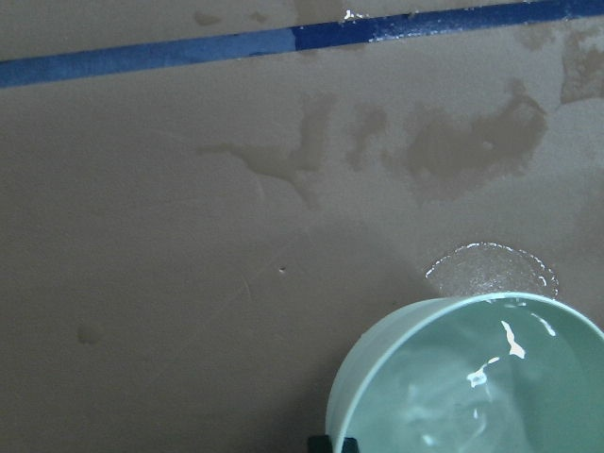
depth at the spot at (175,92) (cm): 17
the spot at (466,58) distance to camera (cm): 20
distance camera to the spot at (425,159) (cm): 20
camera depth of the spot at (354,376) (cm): 17
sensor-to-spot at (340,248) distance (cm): 20
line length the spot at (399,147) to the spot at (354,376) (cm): 10
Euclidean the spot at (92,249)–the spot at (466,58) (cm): 18
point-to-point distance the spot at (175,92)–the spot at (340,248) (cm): 9
